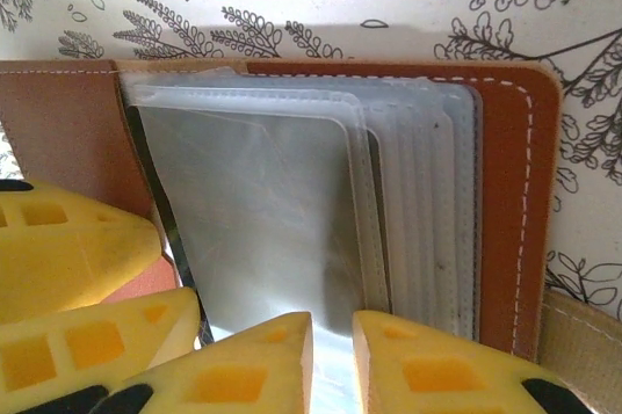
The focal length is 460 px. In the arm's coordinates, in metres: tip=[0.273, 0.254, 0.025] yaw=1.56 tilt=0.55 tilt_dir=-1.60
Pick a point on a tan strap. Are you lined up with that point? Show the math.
Tan strap: pixel (606, 345)
Spot straight below the gripper: (356, 305)
Gap right in the picture: about 0.047 m
Gap up in the picture: about 0.007 m, ignoring height (the point only appears below the landing spot because of the viewpoint)
Picture right, in the arm's axes = (cos(yaw), sin(yaw)) = (cos(1.56), sin(1.56)) = (0.011, 1.000)
Picture up, in the arm's axes = (-sin(yaw), cos(yaw)) = (-1.000, 0.011)
Move = gap right * picture right + gap up * picture up = 0.047 * (0.011, 1.000) + 0.007 * (-1.000, 0.011) = (-0.006, 0.047) m
Target = tip + move = (0.273, 0.254) + (-0.006, 0.047) = (0.267, 0.301) m
Distance to move = sqrt((-0.006)^2 + 0.047^2) = 0.047 m
Lined up (within 0.02 m)? 0.047 >= 0.02, so no
